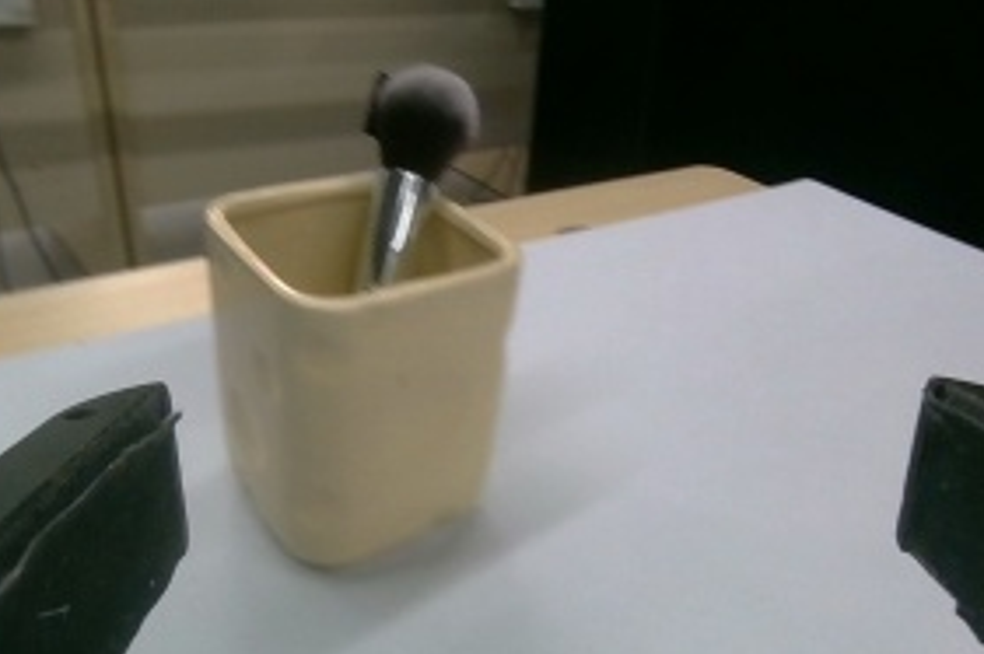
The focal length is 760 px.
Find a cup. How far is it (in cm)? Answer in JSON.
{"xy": [358, 368], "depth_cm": 21.2}
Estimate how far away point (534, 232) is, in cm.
56.3
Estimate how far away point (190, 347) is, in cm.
36.1
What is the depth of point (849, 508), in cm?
31.8
